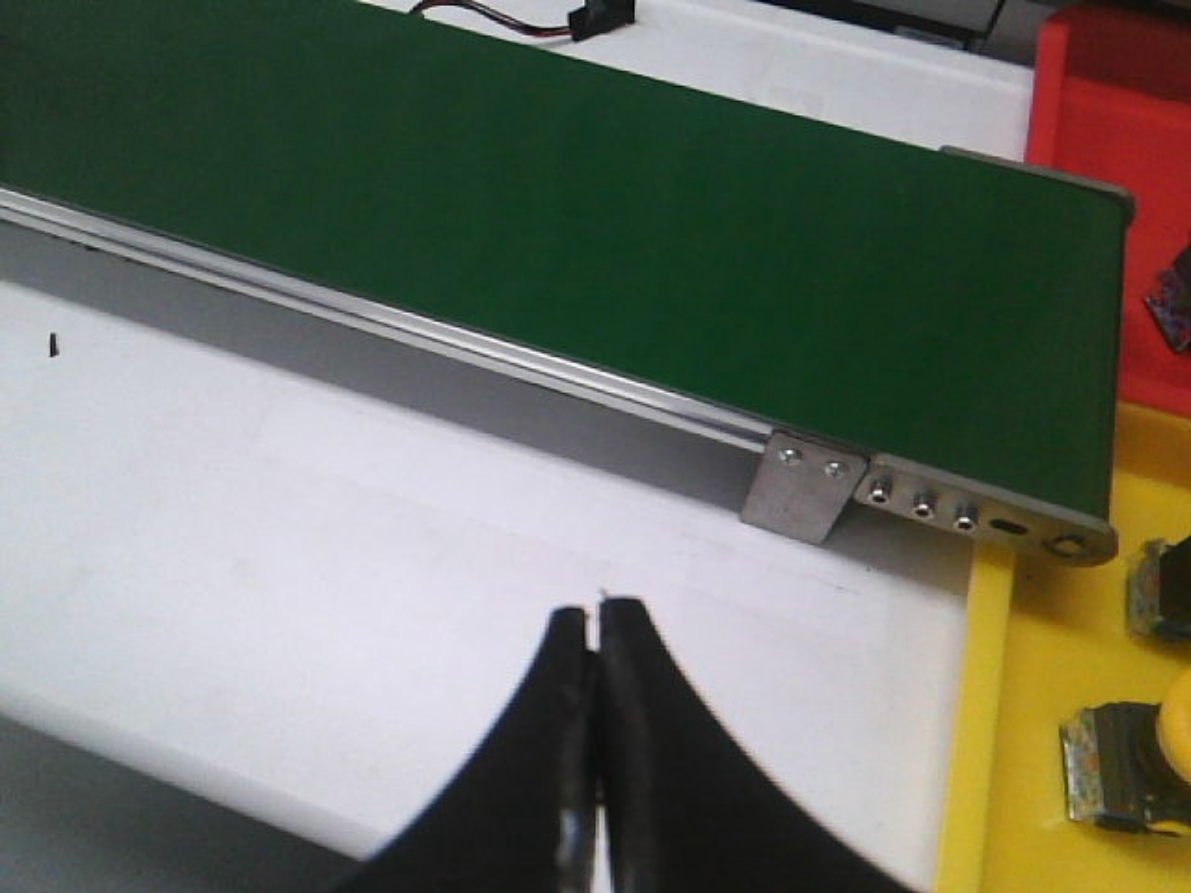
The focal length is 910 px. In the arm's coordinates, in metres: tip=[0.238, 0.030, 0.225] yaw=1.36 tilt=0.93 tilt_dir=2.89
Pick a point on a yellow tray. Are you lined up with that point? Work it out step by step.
Yellow tray: pixel (1052, 652)
Going straight down, the gripper lands at: (581, 888)
Offset right in the image ~ 0.175 m
Offset up in the image ~ 0.076 m
Image right, in the arm's axes = (cos(yaw), sin(yaw)) = (cos(1.36), sin(1.36)) = (0.209, 0.978)
Image up, in the arm's axes = (-sin(yaw), cos(yaw)) = (-0.978, 0.209)
Move = offset right * image right + offset up * image up = 0.175 * (0.209, 0.978) + 0.076 * (-0.978, 0.209) = (-0.038, 0.187) m
Goal = tip + move = (0.238, 0.030) + (-0.038, 0.187) = (0.200, 0.217) m
Length of the move = sqrt((-0.038)**2 + 0.187**2) = 0.191 m
Lined up (within 0.02 m)? 0.191 >= 0.02, so no
